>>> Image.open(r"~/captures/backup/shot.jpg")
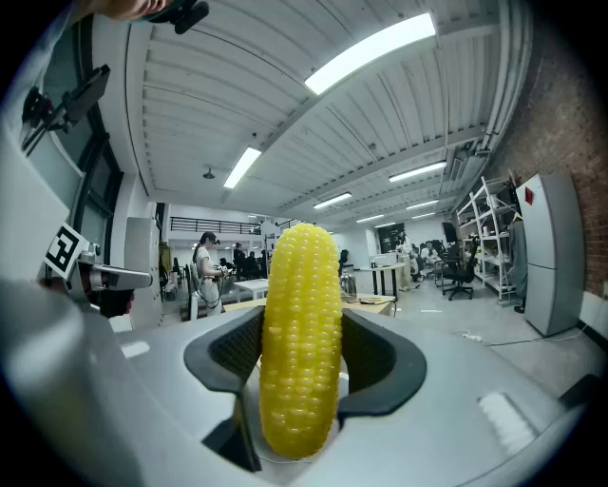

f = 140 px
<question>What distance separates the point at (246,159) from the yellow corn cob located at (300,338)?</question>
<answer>Approx. 2.13 m.</answer>
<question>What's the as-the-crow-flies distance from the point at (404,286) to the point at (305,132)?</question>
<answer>Approx. 3.87 m.</answer>
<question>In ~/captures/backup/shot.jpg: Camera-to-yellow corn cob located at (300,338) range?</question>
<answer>Approx. 0.07 m.</answer>
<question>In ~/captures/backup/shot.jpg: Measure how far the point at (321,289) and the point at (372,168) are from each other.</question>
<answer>Approx. 3.17 m.</answer>
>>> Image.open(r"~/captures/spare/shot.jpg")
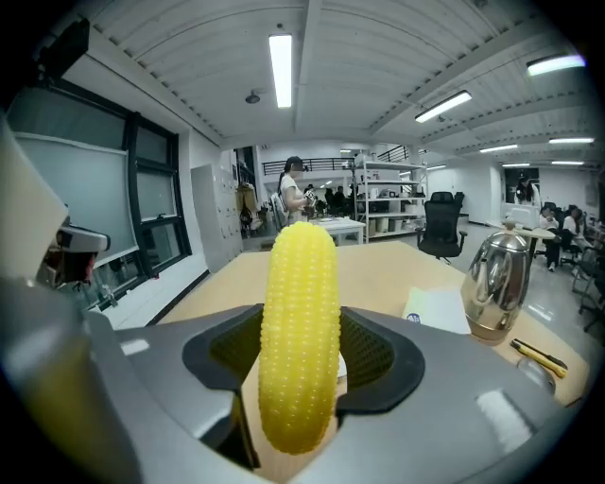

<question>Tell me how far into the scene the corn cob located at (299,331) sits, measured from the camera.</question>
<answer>Approx. 0.07 m.</answer>
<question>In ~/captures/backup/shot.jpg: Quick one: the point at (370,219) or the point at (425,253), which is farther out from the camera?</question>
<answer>The point at (370,219).</answer>
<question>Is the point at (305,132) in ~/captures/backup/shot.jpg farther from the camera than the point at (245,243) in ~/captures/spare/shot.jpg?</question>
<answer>No.</answer>
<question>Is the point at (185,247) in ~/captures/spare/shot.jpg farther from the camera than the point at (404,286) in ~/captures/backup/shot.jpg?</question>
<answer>No.</answer>
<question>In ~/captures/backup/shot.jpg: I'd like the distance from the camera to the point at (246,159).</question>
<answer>Approx. 1.71 m.</answer>
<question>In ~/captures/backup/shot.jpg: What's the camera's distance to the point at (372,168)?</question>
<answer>Approx. 2.58 m.</answer>
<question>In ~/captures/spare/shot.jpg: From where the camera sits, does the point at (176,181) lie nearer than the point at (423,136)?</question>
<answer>Yes.</answer>
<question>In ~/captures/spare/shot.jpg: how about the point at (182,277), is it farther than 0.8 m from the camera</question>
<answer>Yes.</answer>
